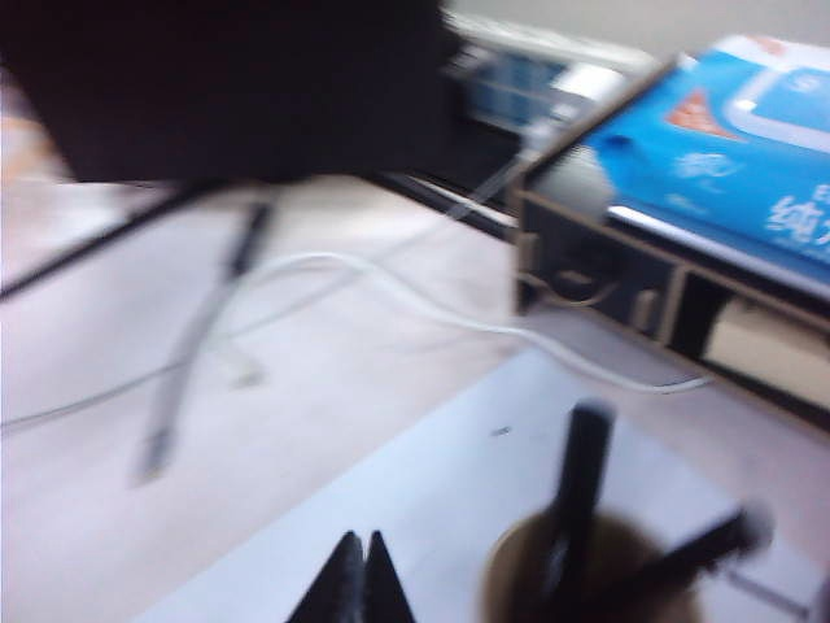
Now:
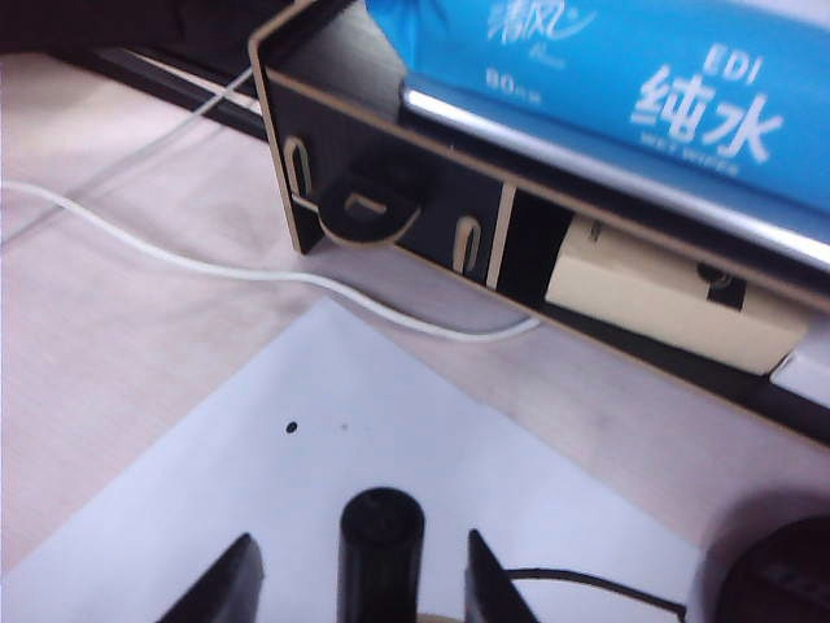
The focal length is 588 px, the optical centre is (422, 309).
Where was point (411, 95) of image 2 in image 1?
[615, 207]
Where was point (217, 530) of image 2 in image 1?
[449, 485]
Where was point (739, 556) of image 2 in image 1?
out of view
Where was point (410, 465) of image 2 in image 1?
hidden
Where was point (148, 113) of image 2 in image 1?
[417, 215]
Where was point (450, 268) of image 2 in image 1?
[633, 326]
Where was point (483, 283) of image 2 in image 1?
[657, 339]
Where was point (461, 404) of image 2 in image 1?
[632, 434]
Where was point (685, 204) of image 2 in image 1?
[808, 285]
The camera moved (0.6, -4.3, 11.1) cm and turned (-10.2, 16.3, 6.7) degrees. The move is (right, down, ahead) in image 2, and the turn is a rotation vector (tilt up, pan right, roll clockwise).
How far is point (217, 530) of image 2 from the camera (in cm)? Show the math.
Same point in image 1: (449, 485)
Lens distortion: small
With the camera's turn undone = (449, 485) rotated by (10.2, -16.3, -6.7) degrees = (295, 383)
Disparity in y = 383 - 530 = -147 px
Pixels from centre = 383 - 309 = 74 px
Depth = (focal length * move down - pixels from centre * move ahead) / disparity = (588 * (-4.3) - 74 * 11.1) / (-147) = (-2528.4 - 821.4) / (-147) = -3349.8 / (-147) = 22.8 cm
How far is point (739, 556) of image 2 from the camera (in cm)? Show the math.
Same point in image 1: out of view, so can't triangulate
Depth by eye ≈ 23.1 cm
